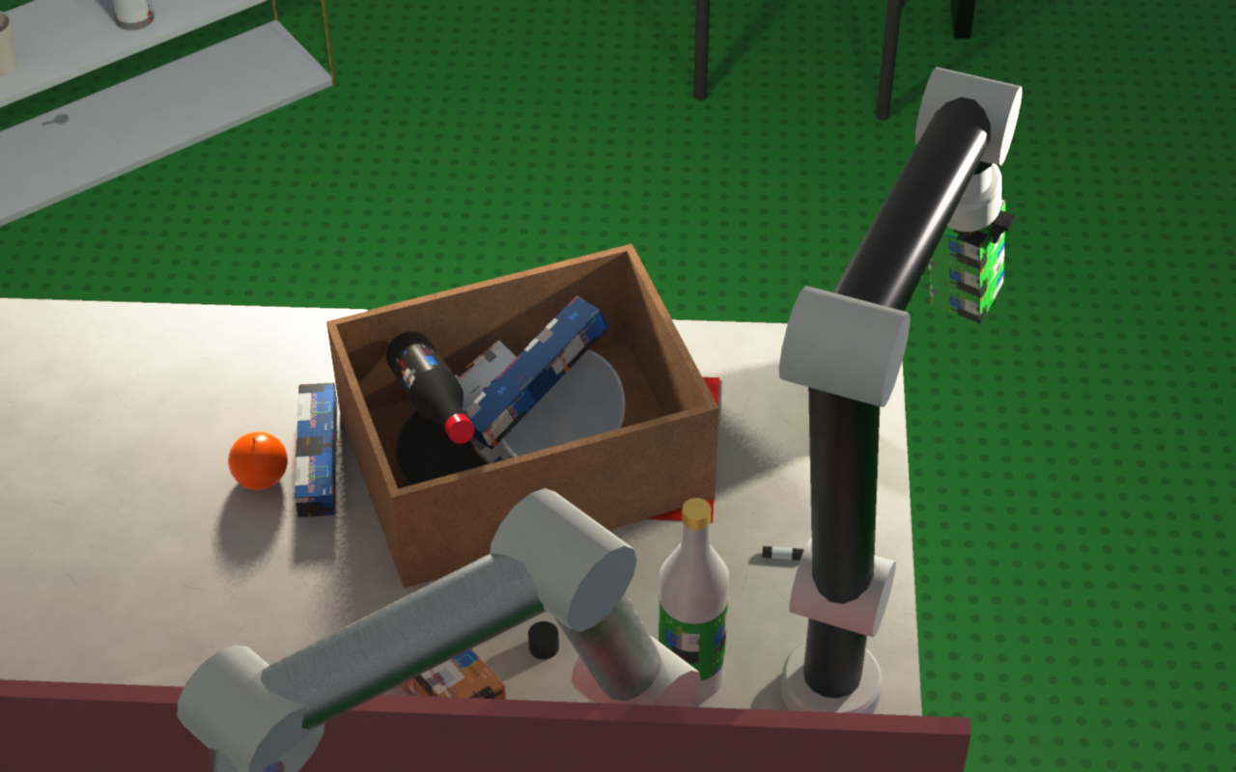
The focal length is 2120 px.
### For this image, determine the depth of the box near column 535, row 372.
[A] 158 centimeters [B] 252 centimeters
B

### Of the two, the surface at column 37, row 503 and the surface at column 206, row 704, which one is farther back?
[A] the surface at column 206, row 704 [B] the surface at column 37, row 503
B

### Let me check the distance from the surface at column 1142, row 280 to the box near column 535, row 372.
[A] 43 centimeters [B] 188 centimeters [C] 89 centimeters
B

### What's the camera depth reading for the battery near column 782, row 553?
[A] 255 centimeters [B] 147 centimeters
A

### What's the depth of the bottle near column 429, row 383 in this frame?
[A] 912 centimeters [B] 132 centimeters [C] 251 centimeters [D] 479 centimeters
C

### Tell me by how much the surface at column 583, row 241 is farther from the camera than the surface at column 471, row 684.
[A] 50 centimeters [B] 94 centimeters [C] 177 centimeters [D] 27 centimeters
C

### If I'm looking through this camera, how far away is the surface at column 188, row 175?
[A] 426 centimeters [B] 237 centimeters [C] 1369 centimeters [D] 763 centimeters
A

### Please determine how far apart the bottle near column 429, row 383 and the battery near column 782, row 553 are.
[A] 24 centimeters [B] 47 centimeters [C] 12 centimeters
B

